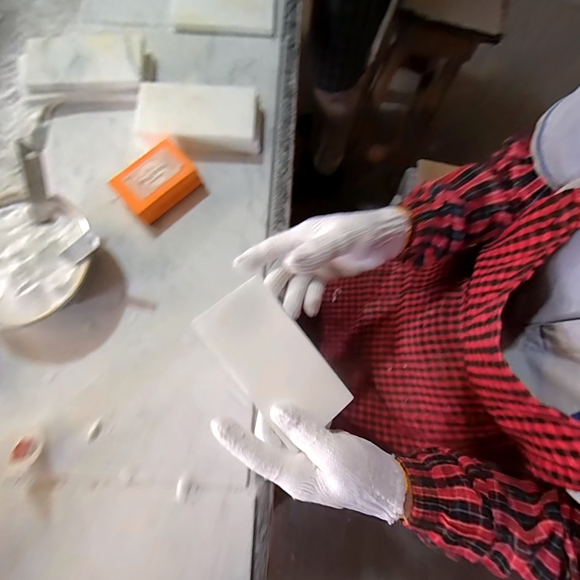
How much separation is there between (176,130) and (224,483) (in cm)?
42.0

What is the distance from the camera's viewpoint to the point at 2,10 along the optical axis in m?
0.430

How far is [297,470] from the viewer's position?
0.711 feet

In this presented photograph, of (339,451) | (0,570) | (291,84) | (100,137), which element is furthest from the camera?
(291,84)

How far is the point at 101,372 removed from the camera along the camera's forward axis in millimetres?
305

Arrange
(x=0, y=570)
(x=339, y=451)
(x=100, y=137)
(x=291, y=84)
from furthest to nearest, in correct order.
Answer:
(x=291, y=84), (x=100, y=137), (x=0, y=570), (x=339, y=451)

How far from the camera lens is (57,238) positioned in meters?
0.292

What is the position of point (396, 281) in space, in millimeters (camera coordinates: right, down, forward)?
(166, -12, 432)

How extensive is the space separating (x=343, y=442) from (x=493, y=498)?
152mm

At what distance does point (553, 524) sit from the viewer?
0.727 feet

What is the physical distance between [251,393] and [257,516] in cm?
16.0

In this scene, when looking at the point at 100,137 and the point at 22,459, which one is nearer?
the point at 22,459

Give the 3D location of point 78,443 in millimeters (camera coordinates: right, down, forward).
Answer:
(-231, 168, 286)

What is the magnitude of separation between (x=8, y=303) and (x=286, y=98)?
435 millimetres

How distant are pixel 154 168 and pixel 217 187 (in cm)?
7.7

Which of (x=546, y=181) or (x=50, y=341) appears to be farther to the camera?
(x=50, y=341)

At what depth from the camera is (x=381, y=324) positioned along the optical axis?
42.9 centimetres

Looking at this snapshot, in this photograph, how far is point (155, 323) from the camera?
1.051ft

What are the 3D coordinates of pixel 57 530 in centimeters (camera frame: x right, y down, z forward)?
(-23.8, 24.7, 26.5)

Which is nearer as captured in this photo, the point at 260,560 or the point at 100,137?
the point at 260,560

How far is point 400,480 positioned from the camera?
23.2 cm

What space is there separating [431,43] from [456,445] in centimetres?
97.7

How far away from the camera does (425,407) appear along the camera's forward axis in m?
0.357
